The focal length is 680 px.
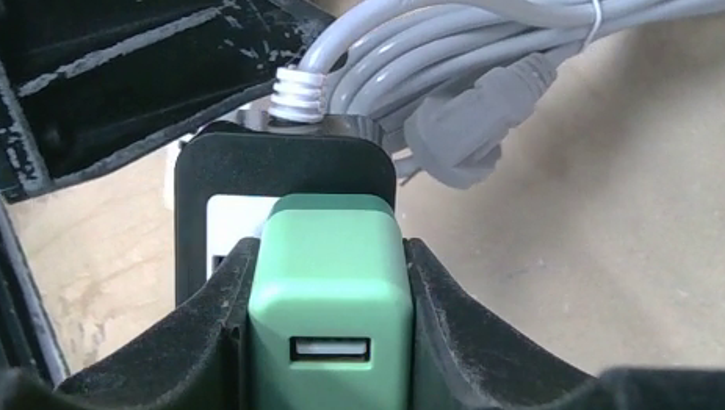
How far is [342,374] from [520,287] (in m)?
0.207

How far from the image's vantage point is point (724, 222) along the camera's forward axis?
0.871 ft

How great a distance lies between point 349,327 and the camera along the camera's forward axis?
10.3 cm

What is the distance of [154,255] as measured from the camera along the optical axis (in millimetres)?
398

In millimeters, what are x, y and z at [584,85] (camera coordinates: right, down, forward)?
(96, -52, 294)

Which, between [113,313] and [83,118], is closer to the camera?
[83,118]

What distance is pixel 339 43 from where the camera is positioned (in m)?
0.164

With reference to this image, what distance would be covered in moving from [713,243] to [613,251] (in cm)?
3.7

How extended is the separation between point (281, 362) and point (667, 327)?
8.45 inches

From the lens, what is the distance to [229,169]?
0.145 m

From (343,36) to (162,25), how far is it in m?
0.044

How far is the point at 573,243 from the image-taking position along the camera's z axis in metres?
0.290

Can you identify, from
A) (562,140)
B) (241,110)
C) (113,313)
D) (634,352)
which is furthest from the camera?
(113,313)

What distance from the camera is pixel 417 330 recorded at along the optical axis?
0.100m

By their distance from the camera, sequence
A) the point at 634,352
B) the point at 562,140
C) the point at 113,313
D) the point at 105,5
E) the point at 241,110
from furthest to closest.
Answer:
the point at 113,313
the point at 562,140
the point at 634,352
the point at 241,110
the point at 105,5

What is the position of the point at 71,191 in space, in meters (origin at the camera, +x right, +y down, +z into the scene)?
(-0.190, -0.009, 0.437)

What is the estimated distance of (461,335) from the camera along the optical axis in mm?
91

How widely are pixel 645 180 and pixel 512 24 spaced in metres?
0.099

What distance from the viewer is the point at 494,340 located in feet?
0.294

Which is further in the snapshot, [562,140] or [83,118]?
[562,140]

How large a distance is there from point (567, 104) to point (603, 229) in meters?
0.056

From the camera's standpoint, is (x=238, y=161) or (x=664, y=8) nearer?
(x=238, y=161)

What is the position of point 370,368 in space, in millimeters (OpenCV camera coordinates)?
(1, 25, 105)
